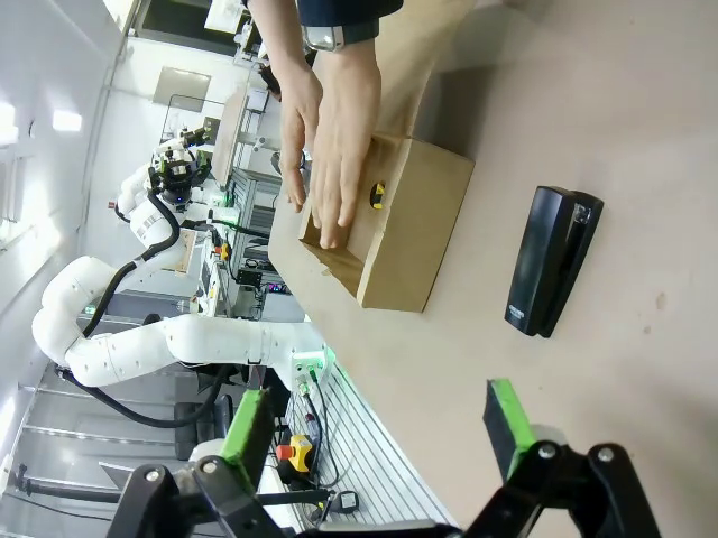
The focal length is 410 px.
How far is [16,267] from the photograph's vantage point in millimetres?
2557

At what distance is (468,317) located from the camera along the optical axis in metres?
0.398

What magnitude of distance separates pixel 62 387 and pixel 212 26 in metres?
4.080

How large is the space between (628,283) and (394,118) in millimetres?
282

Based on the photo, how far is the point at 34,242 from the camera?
2.929 meters

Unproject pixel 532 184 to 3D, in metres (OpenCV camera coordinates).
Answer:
(0.156, -0.085, 0.340)

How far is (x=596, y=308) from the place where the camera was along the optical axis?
27.2cm

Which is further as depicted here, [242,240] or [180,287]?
[180,287]

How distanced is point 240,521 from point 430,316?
0.389 meters

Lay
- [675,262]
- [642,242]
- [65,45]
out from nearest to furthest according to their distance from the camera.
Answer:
[675,262], [642,242], [65,45]

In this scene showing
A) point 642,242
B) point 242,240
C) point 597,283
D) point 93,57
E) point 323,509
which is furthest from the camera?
point 93,57

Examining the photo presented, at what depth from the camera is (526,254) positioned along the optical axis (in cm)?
28.6

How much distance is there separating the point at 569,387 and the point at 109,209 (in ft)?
20.115

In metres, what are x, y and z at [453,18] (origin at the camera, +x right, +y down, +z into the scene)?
(0.096, -0.266, 0.350)

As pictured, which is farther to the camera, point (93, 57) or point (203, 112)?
point (203, 112)

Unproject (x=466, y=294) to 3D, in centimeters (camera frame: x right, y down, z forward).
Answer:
(10.9, 1.7, 40.6)

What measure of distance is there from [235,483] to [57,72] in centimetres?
414.8

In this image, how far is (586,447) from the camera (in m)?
0.258

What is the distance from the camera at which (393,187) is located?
392 mm

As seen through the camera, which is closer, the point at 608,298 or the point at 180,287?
the point at 608,298

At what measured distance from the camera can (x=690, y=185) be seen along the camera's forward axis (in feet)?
0.678

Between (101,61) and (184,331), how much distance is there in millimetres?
4939

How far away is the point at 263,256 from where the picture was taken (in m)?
2.357
